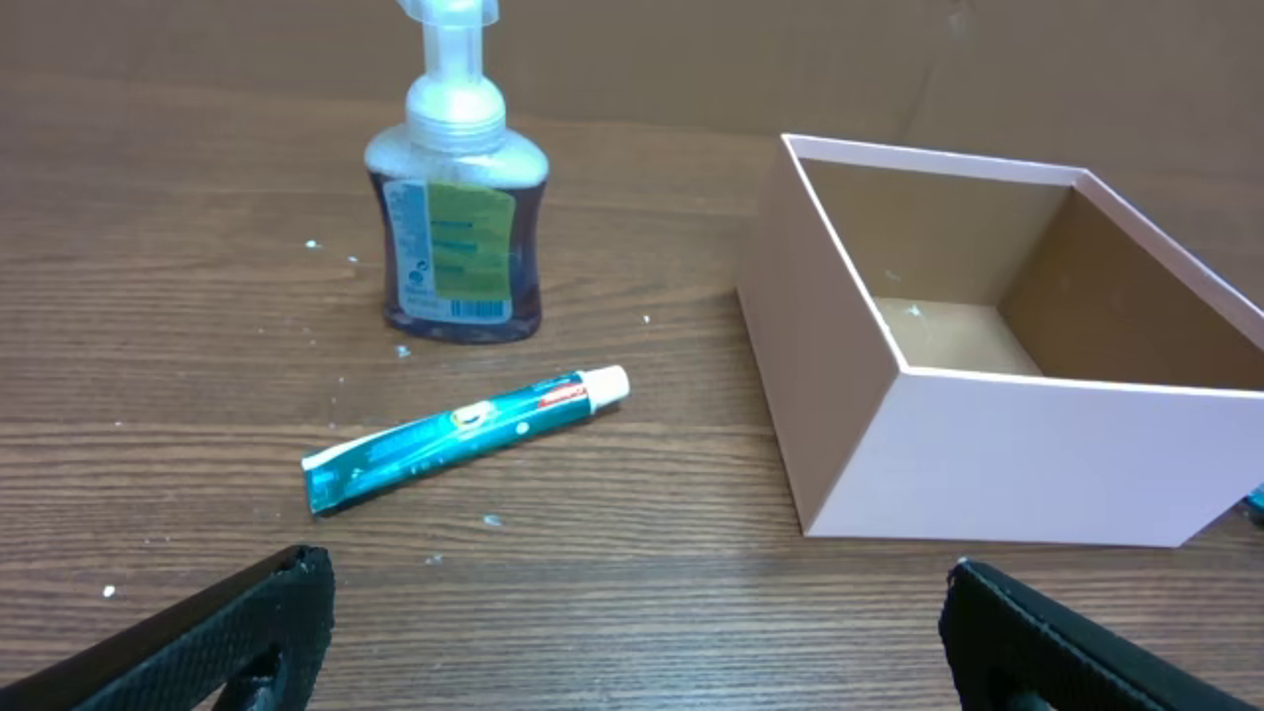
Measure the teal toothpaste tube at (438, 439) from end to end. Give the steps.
Actual size ≈ 14.5 cm
Endpoints: (309, 487), (624, 371)
Size in the image = √((624 − 309)² + (487 − 371)²) = 336 px
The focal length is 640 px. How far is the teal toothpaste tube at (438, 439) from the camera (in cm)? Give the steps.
Depth = focal length × actual size / size in the image = 640 × 14.5 / 336 = 27.6 cm
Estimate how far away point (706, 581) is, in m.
0.259
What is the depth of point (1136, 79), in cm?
61.5
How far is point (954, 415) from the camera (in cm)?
22.6
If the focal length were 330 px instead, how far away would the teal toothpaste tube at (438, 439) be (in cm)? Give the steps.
Depth = focal length × actual size / size in the image = 330 × 14.5 / 336 = 14.2 cm
